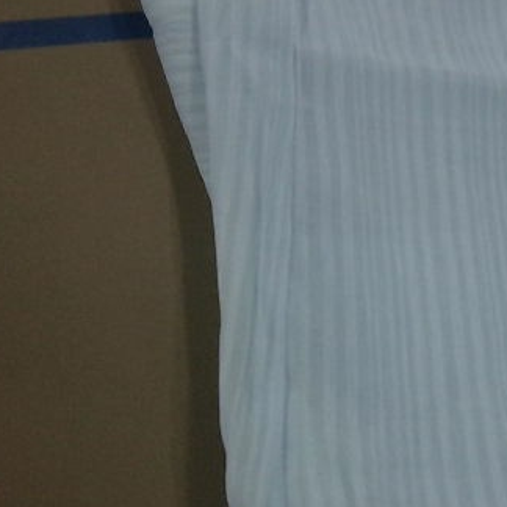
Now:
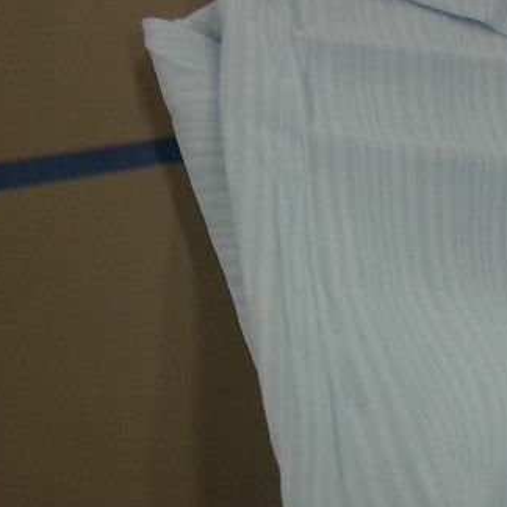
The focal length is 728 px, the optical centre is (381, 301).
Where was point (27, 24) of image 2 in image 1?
out of view
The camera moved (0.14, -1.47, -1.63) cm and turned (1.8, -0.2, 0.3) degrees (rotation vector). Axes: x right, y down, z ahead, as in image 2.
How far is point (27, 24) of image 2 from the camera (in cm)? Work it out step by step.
Match in image 1: out of view, so can't triangulate
Estimated depth ≈ 24.8 cm
